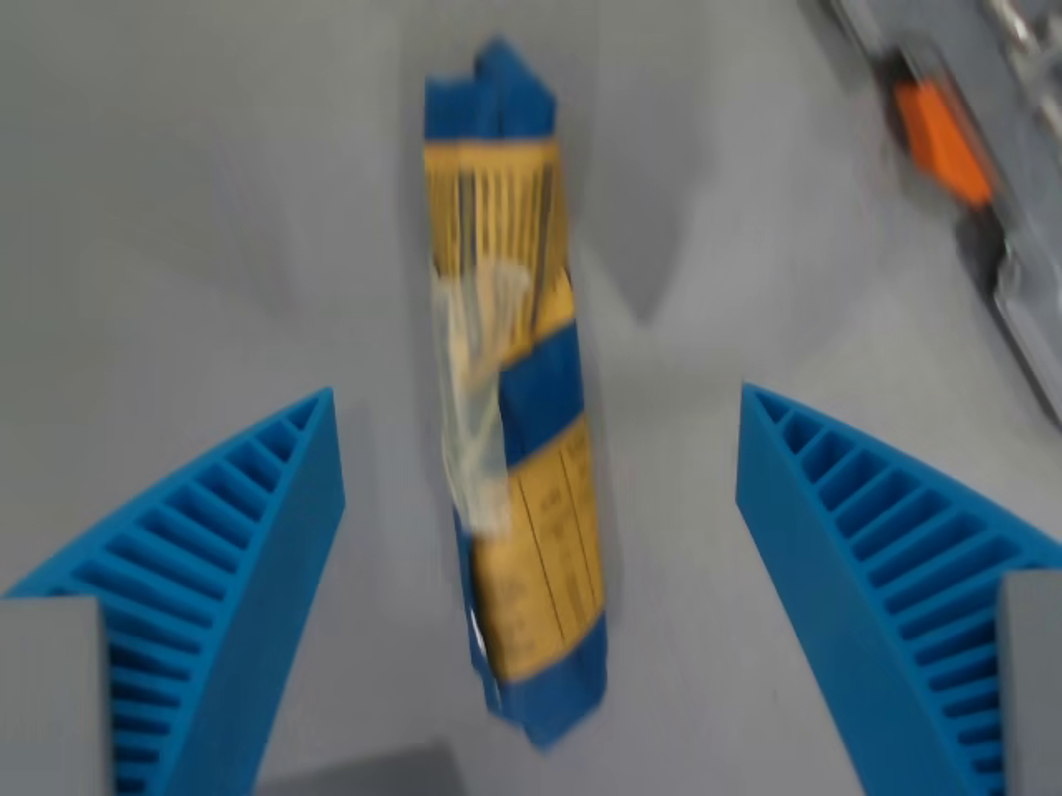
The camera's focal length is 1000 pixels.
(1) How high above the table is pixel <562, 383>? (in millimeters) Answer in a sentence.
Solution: It's 18 mm up.
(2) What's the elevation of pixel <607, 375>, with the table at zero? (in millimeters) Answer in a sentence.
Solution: It's 0 mm up.
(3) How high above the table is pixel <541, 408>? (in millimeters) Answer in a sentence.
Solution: Its height is 25 mm.
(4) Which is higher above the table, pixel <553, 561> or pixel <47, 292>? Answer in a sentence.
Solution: It's pixel <553, 561>.
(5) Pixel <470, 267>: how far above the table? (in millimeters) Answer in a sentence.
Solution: It's 36 mm up.
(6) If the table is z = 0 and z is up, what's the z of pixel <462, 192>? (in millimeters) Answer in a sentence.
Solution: It's 34 mm up.
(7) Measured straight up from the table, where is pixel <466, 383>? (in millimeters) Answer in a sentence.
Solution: It's 35 mm up.
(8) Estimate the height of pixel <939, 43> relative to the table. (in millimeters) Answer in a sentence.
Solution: Its height is 20 mm.
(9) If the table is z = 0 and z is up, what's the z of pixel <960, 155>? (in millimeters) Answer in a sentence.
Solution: It's 20 mm up.
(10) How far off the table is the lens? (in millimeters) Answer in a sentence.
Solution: The camera is at 228 mm.
